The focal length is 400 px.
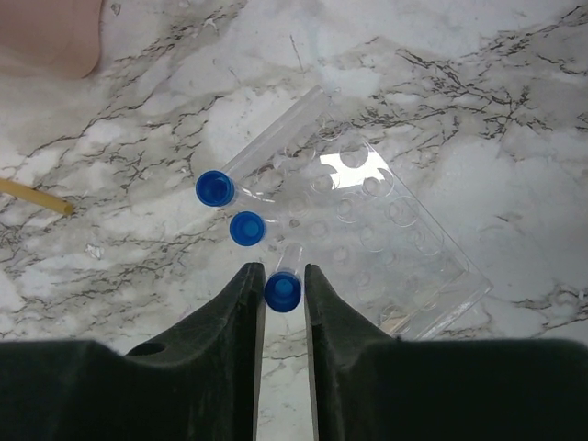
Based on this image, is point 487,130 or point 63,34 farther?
point 487,130

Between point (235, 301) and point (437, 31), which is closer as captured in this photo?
point (235, 301)

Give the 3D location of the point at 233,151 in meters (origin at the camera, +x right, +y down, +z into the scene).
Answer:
(-0.035, -0.041, 0.235)

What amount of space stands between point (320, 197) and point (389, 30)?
0.104 metres

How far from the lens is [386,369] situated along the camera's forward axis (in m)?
0.033

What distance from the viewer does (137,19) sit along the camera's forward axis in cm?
23.7

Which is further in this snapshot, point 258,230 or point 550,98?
point 550,98

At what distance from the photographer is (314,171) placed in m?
0.232

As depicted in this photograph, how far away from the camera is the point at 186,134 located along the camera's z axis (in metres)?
0.236

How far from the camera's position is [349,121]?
0.758ft

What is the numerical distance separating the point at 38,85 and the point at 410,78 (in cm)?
22.2

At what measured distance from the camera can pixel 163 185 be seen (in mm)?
237

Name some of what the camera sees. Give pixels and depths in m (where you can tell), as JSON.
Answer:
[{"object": "clear plastic rack", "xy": [392, 244]}, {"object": "blue cap", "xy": [283, 290], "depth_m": 0.133}]

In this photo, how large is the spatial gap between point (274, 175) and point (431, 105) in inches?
3.91

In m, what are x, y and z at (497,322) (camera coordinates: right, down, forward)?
(0.118, 0.059, 0.228)

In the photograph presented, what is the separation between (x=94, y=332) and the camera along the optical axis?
239 millimetres

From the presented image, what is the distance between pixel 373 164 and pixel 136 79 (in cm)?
14.9

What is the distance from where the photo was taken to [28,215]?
241 mm
